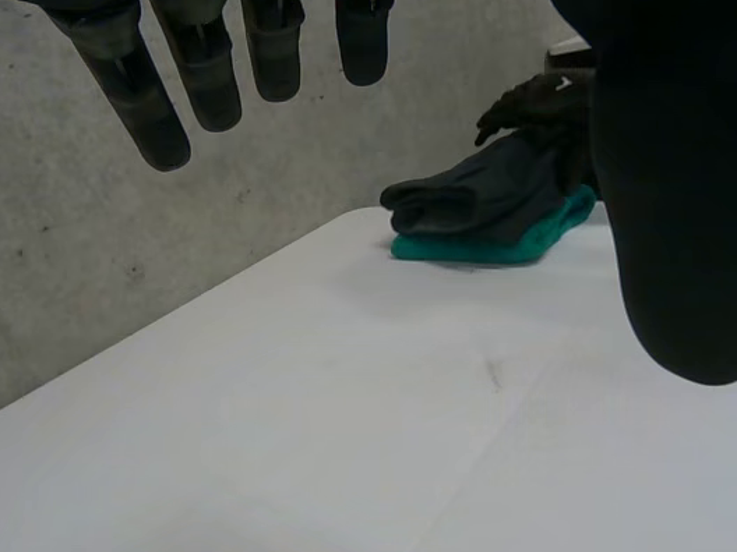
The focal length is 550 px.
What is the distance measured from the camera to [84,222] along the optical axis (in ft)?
2.242

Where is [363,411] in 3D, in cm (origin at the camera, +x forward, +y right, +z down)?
(44.1, -0.4, 11.0)

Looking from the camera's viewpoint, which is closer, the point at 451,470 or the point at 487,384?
the point at 451,470

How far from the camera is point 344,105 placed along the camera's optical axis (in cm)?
101.6

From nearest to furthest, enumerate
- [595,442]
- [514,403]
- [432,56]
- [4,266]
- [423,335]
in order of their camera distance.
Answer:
[595,442] < [514,403] < [423,335] < [4,266] < [432,56]

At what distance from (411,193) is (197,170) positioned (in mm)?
327

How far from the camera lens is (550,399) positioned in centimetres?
40.0

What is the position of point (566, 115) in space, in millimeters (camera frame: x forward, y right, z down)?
(606, 220, -179)

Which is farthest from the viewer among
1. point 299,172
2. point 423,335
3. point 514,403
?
point 299,172

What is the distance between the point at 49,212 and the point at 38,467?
0.309 meters

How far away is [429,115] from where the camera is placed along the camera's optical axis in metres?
1.217

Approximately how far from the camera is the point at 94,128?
0.684 m

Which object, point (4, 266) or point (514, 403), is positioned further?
point (4, 266)

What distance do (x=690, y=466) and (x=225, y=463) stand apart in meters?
0.322

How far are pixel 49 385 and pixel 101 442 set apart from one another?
0.681 ft

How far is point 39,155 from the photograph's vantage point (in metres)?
0.641

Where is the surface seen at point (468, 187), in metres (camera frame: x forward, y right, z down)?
(0.617, 0.112, -0.099)

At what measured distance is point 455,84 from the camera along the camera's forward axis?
1.290 metres

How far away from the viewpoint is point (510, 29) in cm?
146.7

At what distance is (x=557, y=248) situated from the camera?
63.9 cm

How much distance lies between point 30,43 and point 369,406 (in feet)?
1.836

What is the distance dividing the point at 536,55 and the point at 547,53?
8.3cm

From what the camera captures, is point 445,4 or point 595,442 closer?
point 595,442
